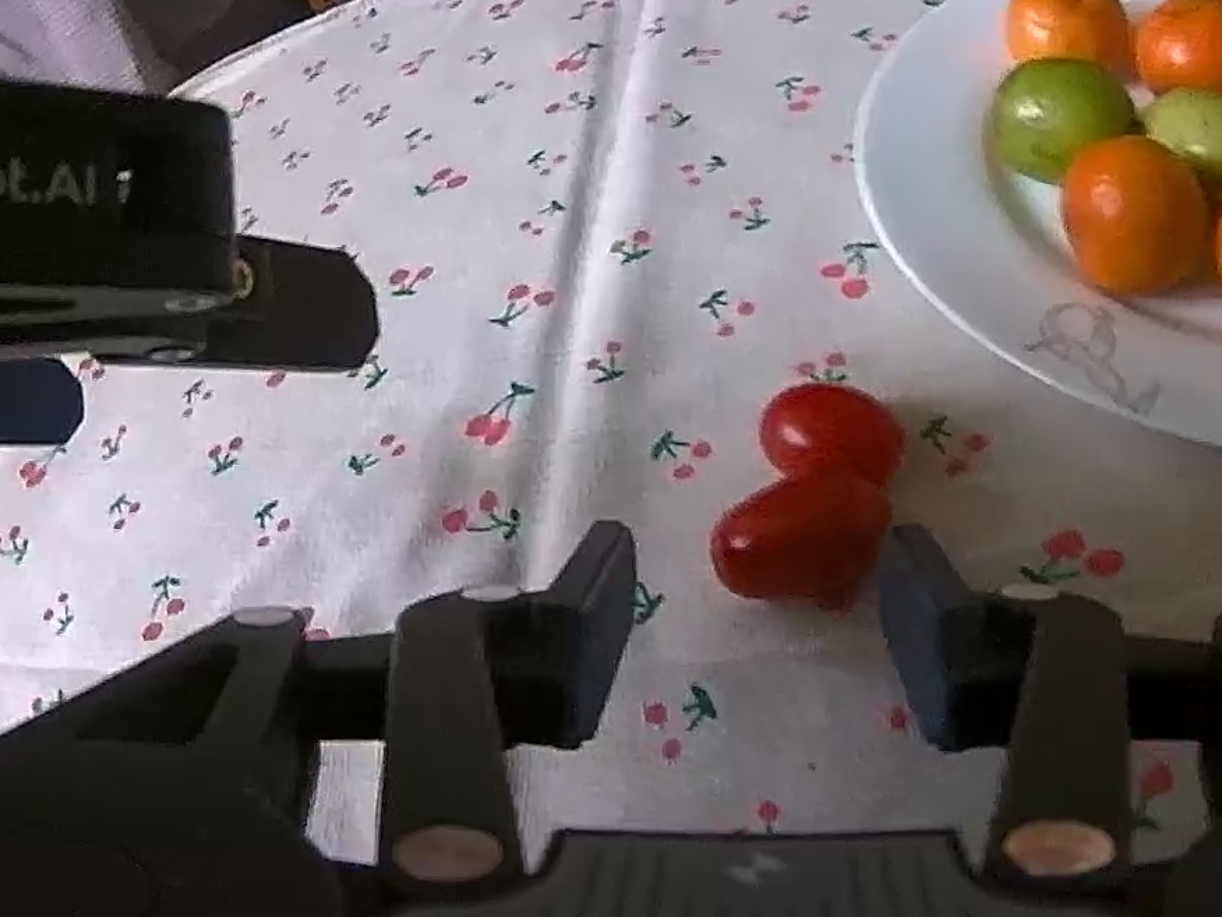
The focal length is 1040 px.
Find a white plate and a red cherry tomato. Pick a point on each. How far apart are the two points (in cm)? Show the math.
White plate: pixel (971, 230), depth ≈ 21.6 cm
Red cherry tomato: pixel (801, 539), depth ≈ 16.6 cm
Offset across the image ≈ 6.6 cm
Depth offset = 21.6 − 16.6 = 5.0 cm
Straight-line distance = √(offset across the image² + depth offset²) = √(6.6² + 5.0²) = 8.3 cm
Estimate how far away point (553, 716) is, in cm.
9.3
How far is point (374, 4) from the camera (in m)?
0.41
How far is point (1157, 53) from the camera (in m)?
0.23
